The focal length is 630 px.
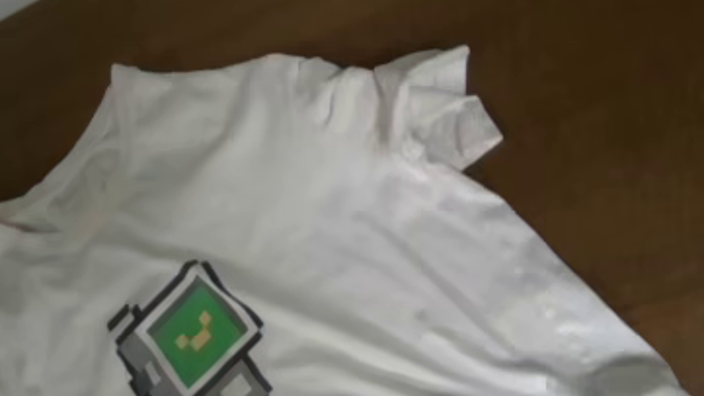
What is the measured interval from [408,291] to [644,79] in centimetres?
20.6

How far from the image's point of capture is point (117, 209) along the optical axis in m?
0.516

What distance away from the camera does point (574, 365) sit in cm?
38.8

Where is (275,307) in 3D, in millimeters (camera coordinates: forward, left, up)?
(457, 55, -80)

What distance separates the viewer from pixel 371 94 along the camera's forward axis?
1.510ft

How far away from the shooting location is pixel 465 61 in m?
0.446

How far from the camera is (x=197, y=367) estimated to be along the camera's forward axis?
18.31 inches

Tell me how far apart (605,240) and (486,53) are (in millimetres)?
152

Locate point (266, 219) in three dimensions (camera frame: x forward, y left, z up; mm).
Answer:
(473, 64, -17)

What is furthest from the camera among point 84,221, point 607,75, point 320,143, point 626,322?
point 84,221

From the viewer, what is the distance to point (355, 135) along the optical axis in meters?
0.458

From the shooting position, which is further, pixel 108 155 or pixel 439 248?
pixel 108 155

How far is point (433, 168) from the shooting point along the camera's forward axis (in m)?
0.432

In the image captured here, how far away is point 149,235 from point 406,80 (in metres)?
0.234

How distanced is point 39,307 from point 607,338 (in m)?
0.439

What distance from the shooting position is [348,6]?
490mm

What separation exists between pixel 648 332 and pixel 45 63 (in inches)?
20.96

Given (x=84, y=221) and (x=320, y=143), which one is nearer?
(x=320, y=143)

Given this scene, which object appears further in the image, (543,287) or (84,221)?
(84,221)

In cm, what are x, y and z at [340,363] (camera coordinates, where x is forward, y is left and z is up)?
(43.3, 0.8, -11.6)

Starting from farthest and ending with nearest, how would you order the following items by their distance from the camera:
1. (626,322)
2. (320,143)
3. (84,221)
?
(84,221)
(320,143)
(626,322)

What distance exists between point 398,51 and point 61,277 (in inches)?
12.91

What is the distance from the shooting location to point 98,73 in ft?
1.809
